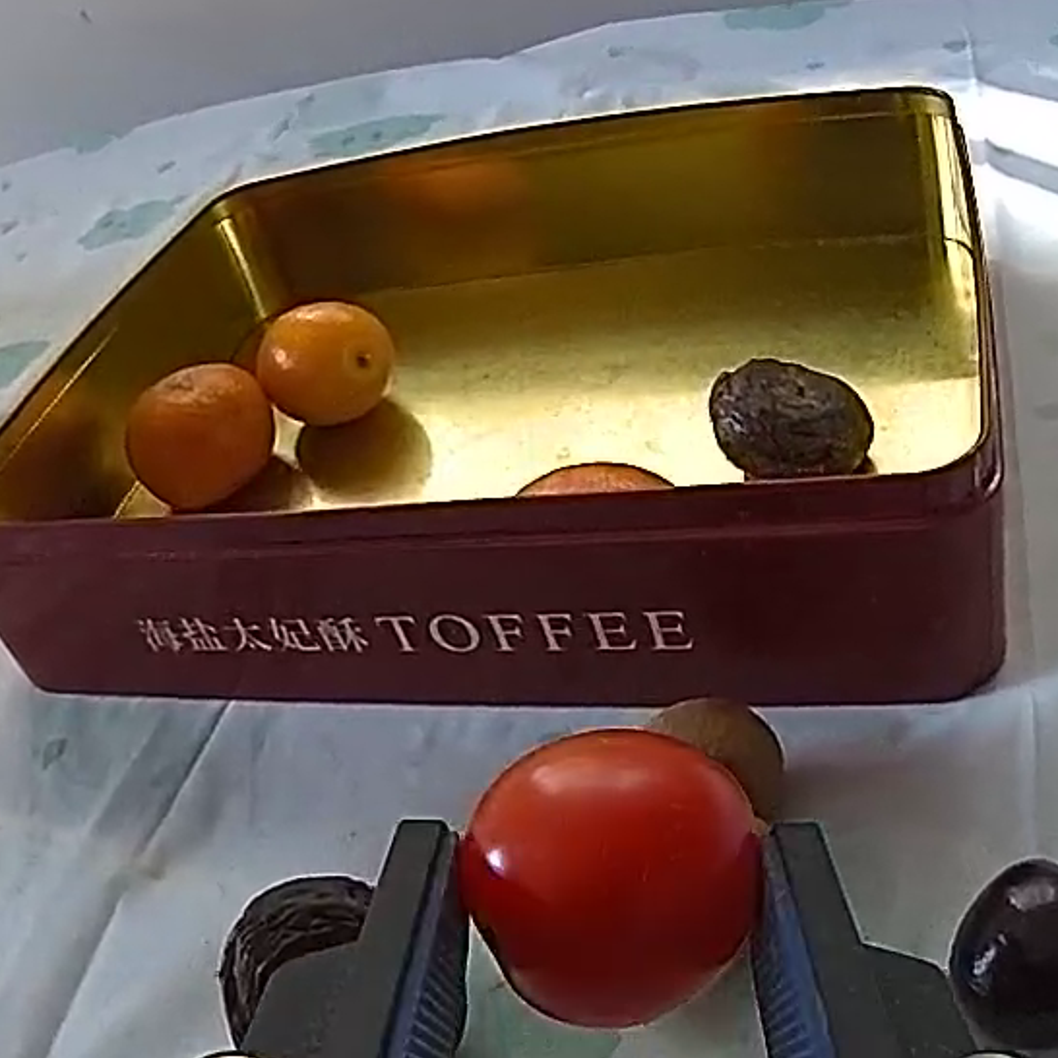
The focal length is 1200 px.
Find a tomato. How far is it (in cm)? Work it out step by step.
Pixel: (607, 882)
Edge pixels: (491, 948), (743, 792)
Size in the image = √((743 - 491)² + (948 - 792)²) = 296 px
Real size ≈ 2.9 cm
Depth = focal length × real size / size in the image = 1200 × 2.9 / 296 = 11.8 cm
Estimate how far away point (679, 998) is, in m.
0.114
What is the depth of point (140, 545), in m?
0.228
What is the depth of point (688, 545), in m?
0.198
